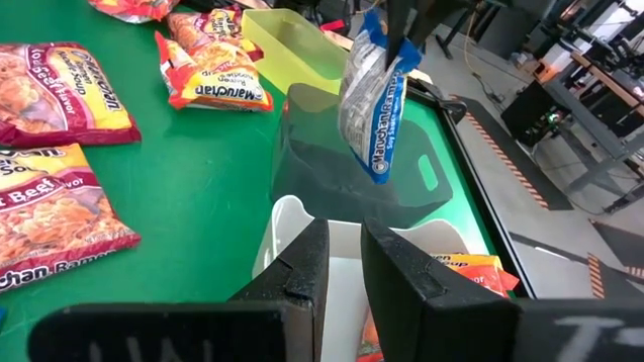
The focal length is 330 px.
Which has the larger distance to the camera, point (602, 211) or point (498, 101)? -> point (498, 101)
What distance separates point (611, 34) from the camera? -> 3.55 metres
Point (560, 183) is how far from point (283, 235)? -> 3.43 metres
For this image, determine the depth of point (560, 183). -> 2.94 metres
